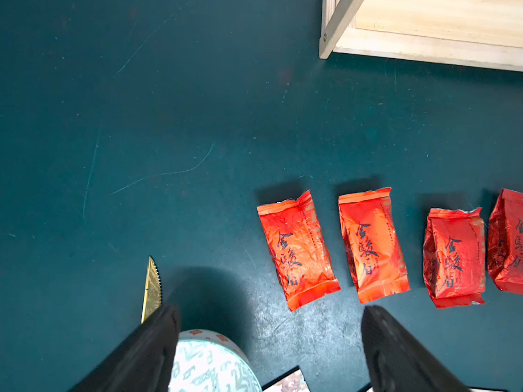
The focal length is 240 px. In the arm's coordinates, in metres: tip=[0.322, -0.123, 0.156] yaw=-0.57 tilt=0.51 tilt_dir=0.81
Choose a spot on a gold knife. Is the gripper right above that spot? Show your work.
Gold knife: at (152, 288)
Going straight down, the gripper lands at: (256, 242)
Offset right in the picture ≈ -0.101 m
Offset up in the picture ≈ -0.039 m
Picture right, in the arm's axes = (cos(yaw), sin(yaw)) = (cos(-0.57), sin(-0.57)) = (0.842, -0.540)
Picture up, in the arm's axes = (-sin(yaw), cos(yaw)) = (0.540, 0.842)
Move = offset right × picture right + offset up × picture up = -0.101 × (0.842, -0.540) + (-0.039) × (0.540, 0.842) = (-0.106, 0.022) m
Goal = tip + move = (0.322, -0.123) + (-0.106, 0.022) = (0.216, -0.101) m
Distance to move = √((-0.106)² + 0.022²) = 0.108 m
Lined up (within 0.02 m)? 0.108 ≥ 0.02, so no
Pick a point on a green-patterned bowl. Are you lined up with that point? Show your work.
Green-patterned bowl: at (211, 373)
Going straight down, the gripper lands at: (256, 242)
Offset right in the picture ≈ -0.043 m
Offset up in the picture ≈ -0.116 m
Picture right, in the arm's axes = (cos(yaw), sin(yaw)) = (cos(-0.57), sin(-0.57)) = (0.842, -0.540)
Picture up, in the arm's axes = (-sin(yaw), cos(yaw)) = (0.540, 0.842)
Move = offset right × picture right + offset up × picture up = -0.043 × (0.842, -0.540) + (-0.116) × (0.540, 0.842) = (-0.099, -0.074) m
Goal = tip + move = (0.322, -0.123) + (-0.099, -0.074) = (0.223, -0.197) m
Distance to move = √((-0.099)² + (-0.074)²) = 0.124 m
Lined up (within 0.02 m)? 0.124 ≥ 0.02, so no
